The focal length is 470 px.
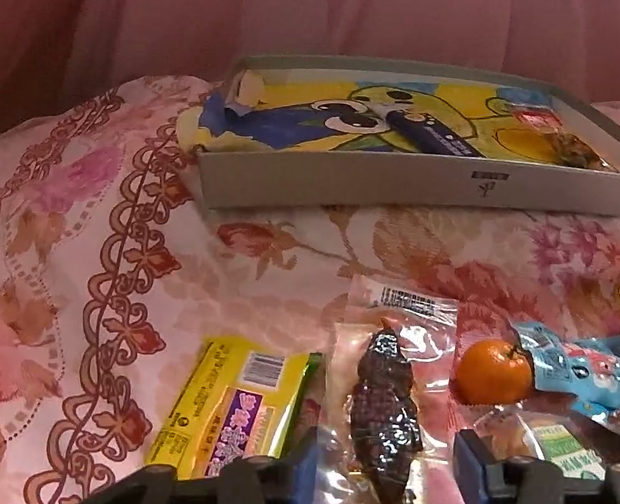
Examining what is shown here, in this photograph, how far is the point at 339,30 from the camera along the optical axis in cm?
61.4

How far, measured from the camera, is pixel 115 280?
24.2cm

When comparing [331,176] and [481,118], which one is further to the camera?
[481,118]

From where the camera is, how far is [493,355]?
8.05 inches

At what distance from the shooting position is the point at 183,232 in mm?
271

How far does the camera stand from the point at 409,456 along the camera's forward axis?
128 mm

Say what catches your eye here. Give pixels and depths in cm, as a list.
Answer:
- pink floral bedspread (37, 267): 25.7 cm
- dark dried snack (383, 426): 13.9 cm
- red-topped packet (561, 140): 34.9 cm
- grey tray-like box (439, 185): 27.0 cm
- blue packet (578, 375): 20.5 cm
- dark blue stick pack (433, 134): 34.4 cm

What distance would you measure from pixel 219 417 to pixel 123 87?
45.3cm

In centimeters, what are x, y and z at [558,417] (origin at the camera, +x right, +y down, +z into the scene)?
(10.9, 7.1, 17.6)

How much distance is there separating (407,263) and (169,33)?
1.527ft

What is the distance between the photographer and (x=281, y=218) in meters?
0.283

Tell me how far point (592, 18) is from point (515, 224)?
19.73 inches

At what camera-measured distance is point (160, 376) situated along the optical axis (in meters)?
0.203

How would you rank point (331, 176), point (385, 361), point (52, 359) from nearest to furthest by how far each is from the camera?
1. point (385, 361)
2. point (52, 359)
3. point (331, 176)

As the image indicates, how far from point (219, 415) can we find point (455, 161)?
0.185 metres

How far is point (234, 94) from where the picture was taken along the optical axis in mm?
409

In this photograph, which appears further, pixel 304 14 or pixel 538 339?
pixel 304 14

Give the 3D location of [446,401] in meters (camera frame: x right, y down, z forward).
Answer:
(0.062, 0.068, 0.201)
